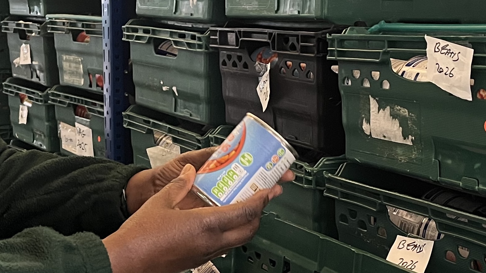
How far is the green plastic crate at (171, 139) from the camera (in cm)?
192.7
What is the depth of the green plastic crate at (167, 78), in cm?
179.4
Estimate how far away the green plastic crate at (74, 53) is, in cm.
230.1
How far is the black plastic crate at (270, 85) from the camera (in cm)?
144.6
